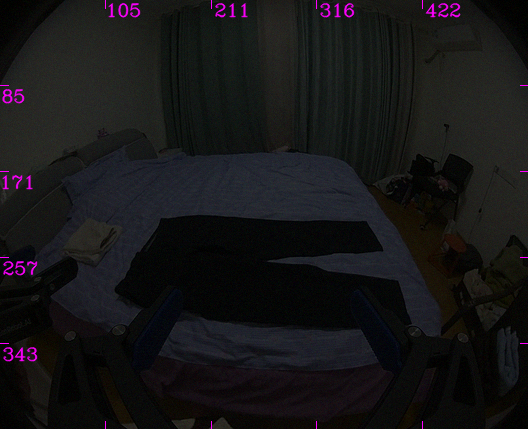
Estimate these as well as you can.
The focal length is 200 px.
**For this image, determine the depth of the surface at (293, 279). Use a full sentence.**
The distance between the lens and the surface at (293, 279) is 588 mm.

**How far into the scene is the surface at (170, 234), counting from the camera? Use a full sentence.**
From the lens, the surface at (170, 234) is about 755 mm away.

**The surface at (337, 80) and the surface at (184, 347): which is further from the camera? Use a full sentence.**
Of the pair the surface at (337, 80) and the surface at (184, 347), the one farther out is the surface at (337, 80).

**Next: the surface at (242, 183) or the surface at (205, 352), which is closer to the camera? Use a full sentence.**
Of the surface at (242, 183) and the surface at (205, 352), the camera is closer to the surface at (205, 352).

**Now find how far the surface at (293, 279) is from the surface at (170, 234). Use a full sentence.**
The distance of the surface at (170, 234) from the surface at (293, 279) is about 512 mm.

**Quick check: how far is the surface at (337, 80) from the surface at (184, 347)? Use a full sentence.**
The vector from the surface at (337, 80) to the surface at (184, 347) has a length of 2630 mm.

